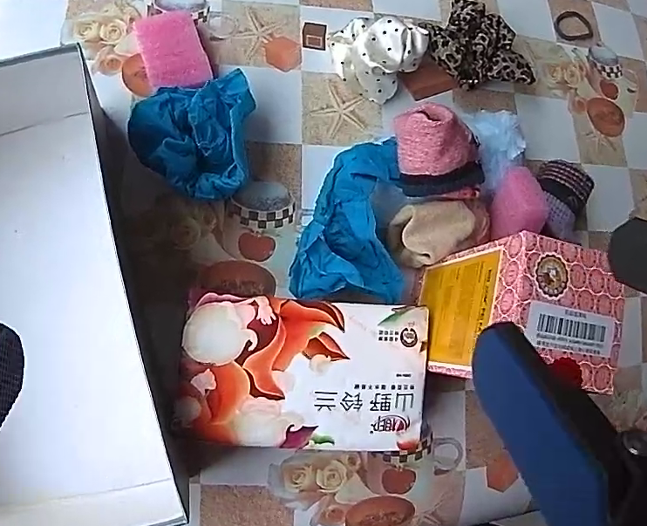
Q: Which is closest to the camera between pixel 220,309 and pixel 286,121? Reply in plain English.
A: Of the two, pixel 220,309 and pixel 286,121, the one nearest the camera is pixel 220,309.
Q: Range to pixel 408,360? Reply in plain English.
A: Pixel 408,360 lies at roughly 12.8 in from the camera.
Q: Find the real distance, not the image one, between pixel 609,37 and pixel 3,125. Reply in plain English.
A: As the crow flies, pixel 609,37 to pixel 3,125 is 23.0 in.
